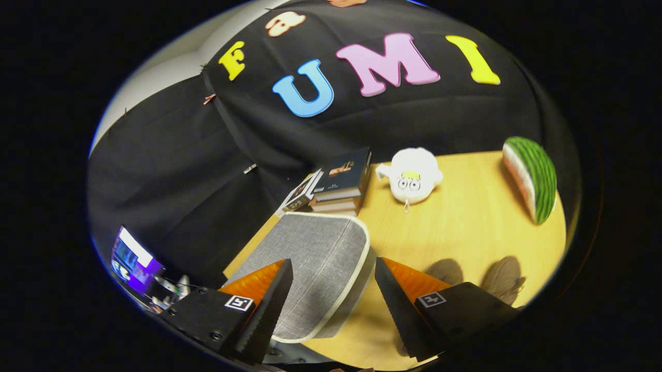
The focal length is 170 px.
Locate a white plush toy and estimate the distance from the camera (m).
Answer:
(412, 175), 0.425 m

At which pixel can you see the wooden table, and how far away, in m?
[465, 222], 0.318 m

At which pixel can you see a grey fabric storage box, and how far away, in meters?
(316,269), 0.223 meters

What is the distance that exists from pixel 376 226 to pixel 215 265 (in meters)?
1.020

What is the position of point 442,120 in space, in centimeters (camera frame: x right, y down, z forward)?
(44.9, -34.6, 53.8)

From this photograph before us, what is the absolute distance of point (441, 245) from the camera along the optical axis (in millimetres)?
312

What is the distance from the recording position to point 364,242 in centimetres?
27.3

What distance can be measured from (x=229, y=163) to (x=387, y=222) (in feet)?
3.315

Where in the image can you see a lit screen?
[132, 258]

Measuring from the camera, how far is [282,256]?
0.274 meters

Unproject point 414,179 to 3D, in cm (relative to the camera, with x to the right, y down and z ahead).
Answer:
(21.5, -4.1, 42.1)

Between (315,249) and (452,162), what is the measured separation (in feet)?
1.940

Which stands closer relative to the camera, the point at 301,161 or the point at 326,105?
the point at 326,105

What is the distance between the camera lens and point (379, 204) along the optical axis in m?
0.525

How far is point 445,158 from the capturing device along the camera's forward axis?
0.562 meters

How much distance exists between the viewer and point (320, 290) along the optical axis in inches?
8.05

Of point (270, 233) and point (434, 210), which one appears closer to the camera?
point (270, 233)

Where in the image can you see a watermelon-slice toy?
(532,177)

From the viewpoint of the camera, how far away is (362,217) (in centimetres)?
51.0

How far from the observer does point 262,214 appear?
3.564 ft

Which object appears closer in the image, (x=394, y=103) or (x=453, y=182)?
(x=453, y=182)

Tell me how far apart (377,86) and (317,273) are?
743mm
